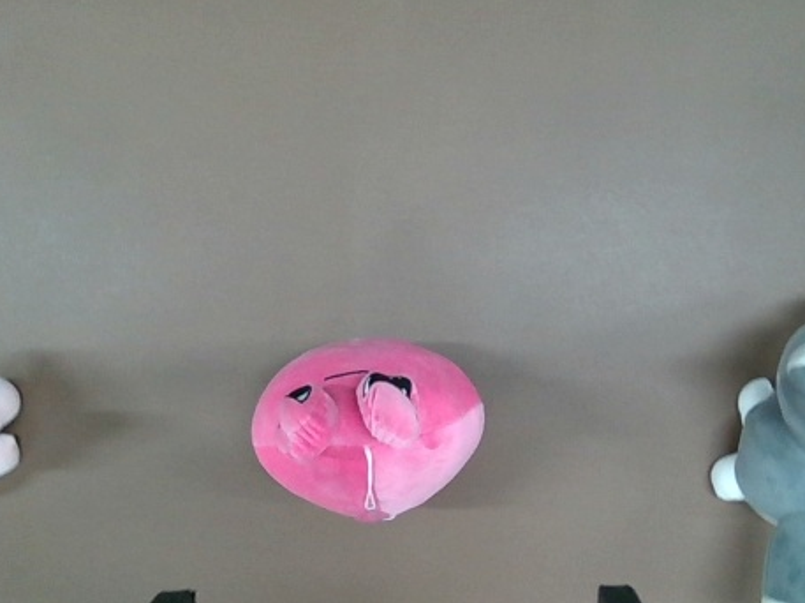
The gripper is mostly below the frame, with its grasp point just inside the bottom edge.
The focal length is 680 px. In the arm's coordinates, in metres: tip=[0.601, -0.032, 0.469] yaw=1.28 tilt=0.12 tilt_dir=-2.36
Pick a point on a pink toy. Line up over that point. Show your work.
Pink toy: pixel (365, 427)
Going straight down, the gripper lands at: (482, 386)
Error right in the image ≈ -0.076 m
Error up in the image ≈ -0.011 m
Image right, in the arm's axes = (cos(yaw), sin(yaw)) = (cos(1.28), sin(1.28)) = (0.287, 0.958)
Image up, in the arm's axes = (-sin(yaw), cos(yaw)) = (-0.958, 0.287)
Move = error right × image right + error up × image up = -0.076 × (0.287, 0.958) + (-0.011) × (-0.958, 0.287) = (-0.011, -0.076) m
Goal = tip + move = (0.601, -0.032) + (-0.011, -0.076) = (0.590, -0.108) m
Length of the move = √((-0.011)² + (-0.076)²) = 0.077 m
Lined up before moving (within 0.02 m)? 0.077 ≥ 0.02, so no
